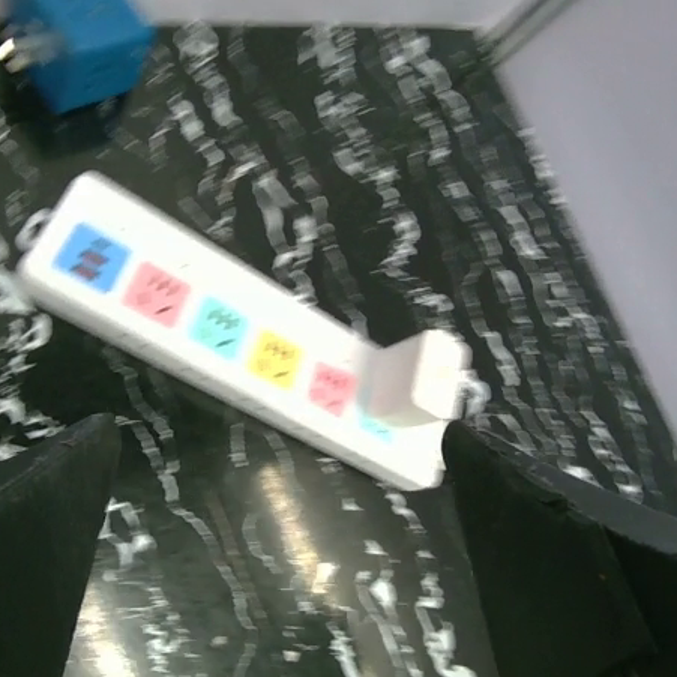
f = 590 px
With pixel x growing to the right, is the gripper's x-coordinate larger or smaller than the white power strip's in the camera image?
Larger
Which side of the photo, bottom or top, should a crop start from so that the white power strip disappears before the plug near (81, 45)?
Bottom
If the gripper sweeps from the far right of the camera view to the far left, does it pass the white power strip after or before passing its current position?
After
